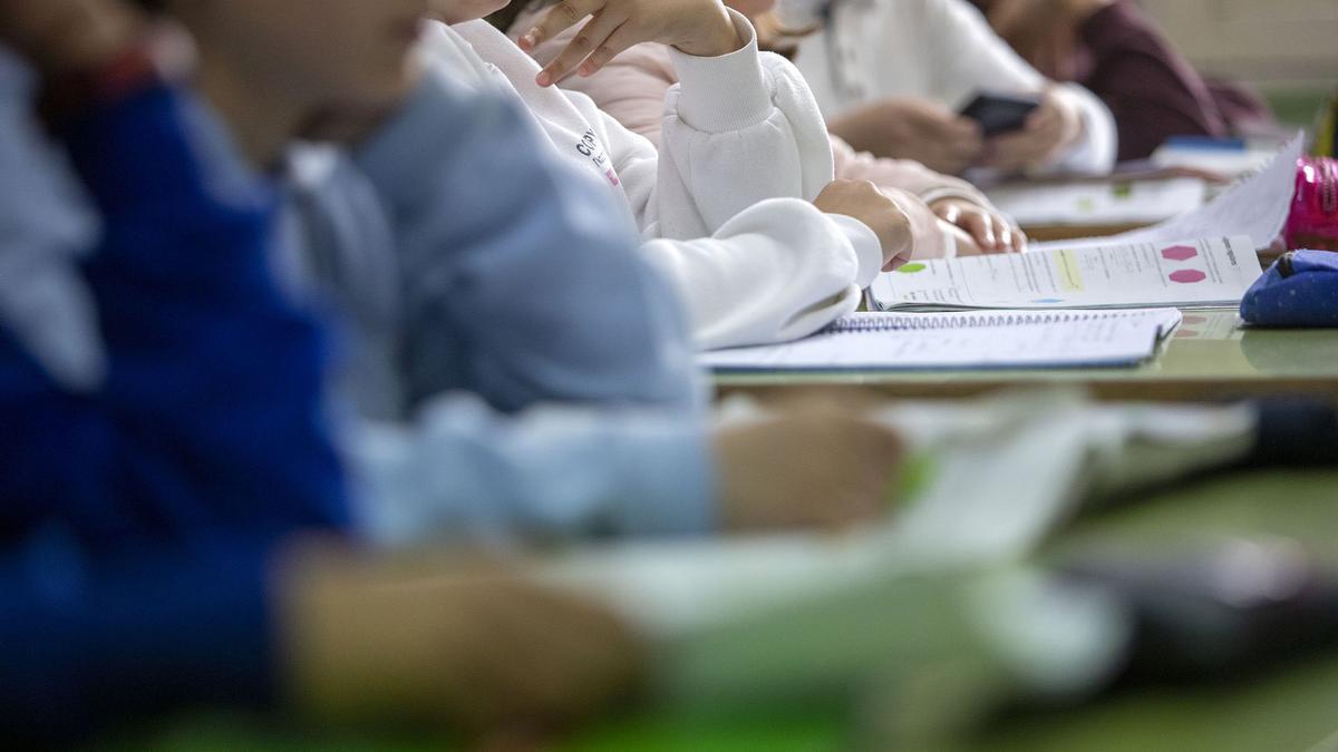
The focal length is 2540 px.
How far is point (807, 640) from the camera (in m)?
1.076
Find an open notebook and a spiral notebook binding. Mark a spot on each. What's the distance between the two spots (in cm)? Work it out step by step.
Open notebook: at (962, 340), depth ≈ 163.5 cm
Spiral notebook binding: at (961, 321), depth ≈ 173.6 cm
Offset across the image ≈ 1.8 cm
Depth offset = 173.6 − 163.5 = 10.1 cm
Total distance = √(offset across the image² + depth offset²) = √(1.8² + 10.1²) = 10.3 cm
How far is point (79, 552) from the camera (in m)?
1.136
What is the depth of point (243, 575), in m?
1.095
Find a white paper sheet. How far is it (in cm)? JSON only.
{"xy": [1078, 279], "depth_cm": 193.9}
